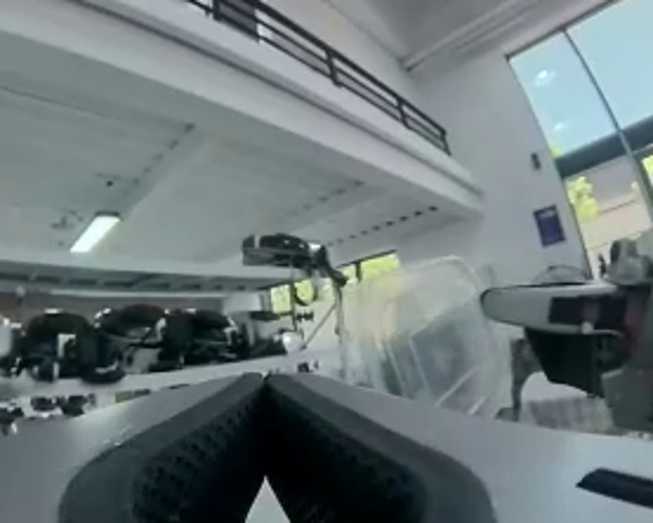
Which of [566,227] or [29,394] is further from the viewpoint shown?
[566,227]

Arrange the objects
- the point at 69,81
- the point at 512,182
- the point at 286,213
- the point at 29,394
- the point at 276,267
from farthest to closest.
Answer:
the point at 512,182
the point at 286,213
the point at 276,267
the point at 69,81
the point at 29,394

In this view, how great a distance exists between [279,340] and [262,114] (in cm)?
116.2

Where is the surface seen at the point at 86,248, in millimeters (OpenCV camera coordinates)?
(-2157, -54, 2779)

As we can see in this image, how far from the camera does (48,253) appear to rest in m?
0.96

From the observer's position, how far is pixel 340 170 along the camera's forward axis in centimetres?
252.7

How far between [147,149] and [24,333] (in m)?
1.60

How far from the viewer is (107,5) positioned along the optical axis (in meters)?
1.05

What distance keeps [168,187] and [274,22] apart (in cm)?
162.1

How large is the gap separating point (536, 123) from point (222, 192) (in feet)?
13.22

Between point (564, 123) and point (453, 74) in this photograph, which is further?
point (453, 74)

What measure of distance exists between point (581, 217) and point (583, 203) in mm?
176

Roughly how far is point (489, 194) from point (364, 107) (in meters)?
2.83

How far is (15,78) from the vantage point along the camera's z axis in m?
1.23

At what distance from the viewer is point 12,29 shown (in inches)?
30.94

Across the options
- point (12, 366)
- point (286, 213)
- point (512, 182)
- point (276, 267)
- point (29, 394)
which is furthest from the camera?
point (512, 182)

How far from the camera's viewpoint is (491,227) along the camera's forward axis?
4.55 m

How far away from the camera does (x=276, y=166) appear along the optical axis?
279.4 centimetres

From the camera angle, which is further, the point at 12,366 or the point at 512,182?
the point at 512,182

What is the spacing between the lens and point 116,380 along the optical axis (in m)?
1.03

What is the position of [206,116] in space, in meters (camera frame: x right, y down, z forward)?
(-0.582, -0.714, 1.589)

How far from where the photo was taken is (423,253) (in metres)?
5.12

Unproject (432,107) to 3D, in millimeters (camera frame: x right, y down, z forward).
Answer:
(1647, -2236, 5012)
